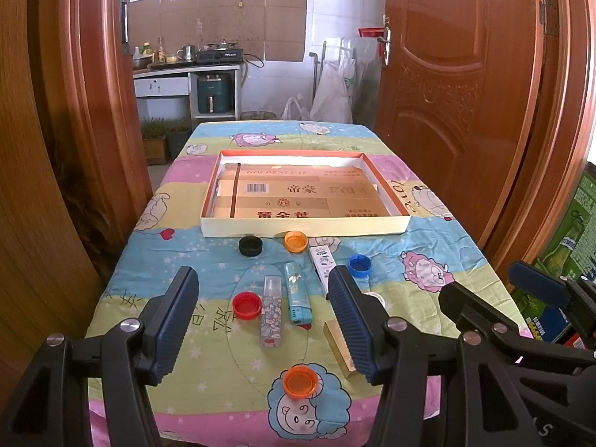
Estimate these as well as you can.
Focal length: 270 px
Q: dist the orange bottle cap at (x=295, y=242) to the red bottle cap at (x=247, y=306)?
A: about 4.7 inches
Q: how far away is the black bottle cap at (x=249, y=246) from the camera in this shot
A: about 13.6 inches
